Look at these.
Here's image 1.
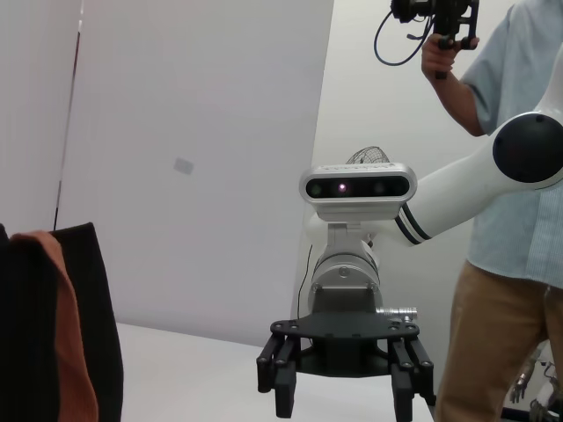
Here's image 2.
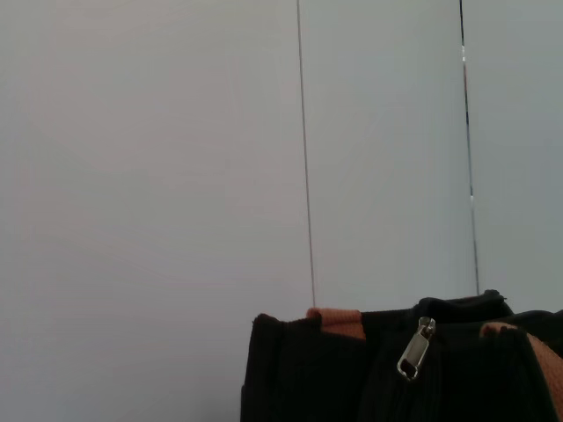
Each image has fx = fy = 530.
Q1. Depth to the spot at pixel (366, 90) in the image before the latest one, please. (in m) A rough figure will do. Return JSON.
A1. {"result_m": 2.0}

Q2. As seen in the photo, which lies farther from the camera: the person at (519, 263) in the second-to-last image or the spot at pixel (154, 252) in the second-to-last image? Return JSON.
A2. {"result": "person at (519, 263) in the second-to-last image"}

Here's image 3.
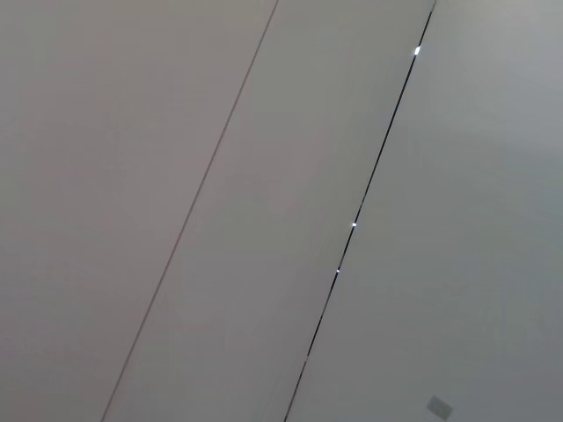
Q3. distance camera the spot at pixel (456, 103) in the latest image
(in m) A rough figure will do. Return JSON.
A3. {"result_m": 0.8}

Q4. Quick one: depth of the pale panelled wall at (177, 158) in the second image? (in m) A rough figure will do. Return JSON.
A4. {"result_m": 0.4}

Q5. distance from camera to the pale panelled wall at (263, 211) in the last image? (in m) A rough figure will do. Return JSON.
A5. {"result_m": 0.6}

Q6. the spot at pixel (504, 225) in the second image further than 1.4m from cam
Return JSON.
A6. {"result": false}

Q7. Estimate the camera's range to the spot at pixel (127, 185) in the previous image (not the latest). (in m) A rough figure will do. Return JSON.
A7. {"result_m": 0.4}

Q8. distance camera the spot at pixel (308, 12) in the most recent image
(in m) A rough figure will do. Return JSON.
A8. {"result_m": 0.5}

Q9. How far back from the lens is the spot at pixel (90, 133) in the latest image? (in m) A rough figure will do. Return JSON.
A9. {"result_m": 0.3}

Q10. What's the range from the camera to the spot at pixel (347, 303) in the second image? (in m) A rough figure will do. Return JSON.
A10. {"result_m": 0.6}

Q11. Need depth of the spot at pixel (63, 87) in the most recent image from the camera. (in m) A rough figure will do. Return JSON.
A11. {"result_m": 0.3}

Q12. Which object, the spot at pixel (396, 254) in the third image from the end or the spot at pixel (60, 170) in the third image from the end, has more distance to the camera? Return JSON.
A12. {"result": "spot at pixel (396, 254) in the third image from the end"}

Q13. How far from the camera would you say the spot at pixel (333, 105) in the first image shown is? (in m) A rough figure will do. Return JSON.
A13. {"result_m": 2.0}

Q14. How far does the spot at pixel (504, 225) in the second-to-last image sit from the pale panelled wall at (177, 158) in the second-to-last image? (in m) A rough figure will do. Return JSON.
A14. {"result_m": 0.5}

